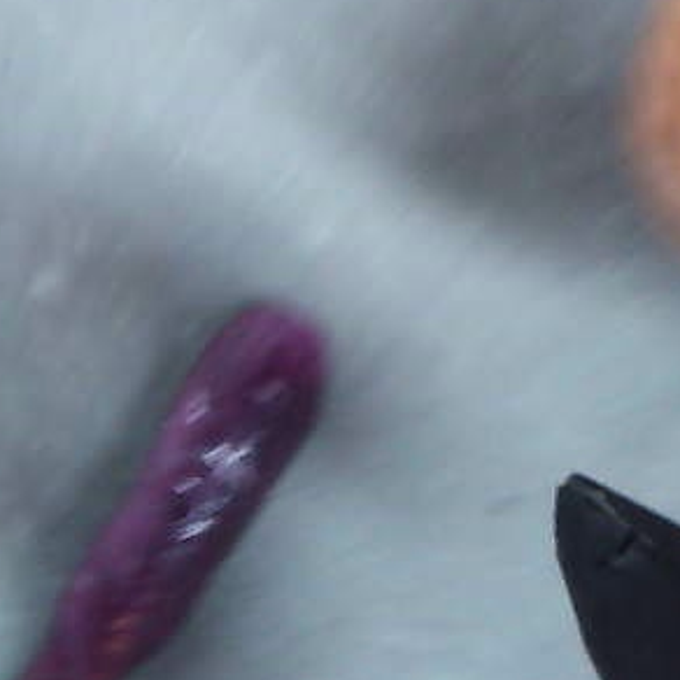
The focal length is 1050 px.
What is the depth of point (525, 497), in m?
0.33
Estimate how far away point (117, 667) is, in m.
0.32
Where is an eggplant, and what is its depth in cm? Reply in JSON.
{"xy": [245, 406], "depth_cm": 32.3}
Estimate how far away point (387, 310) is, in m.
0.36
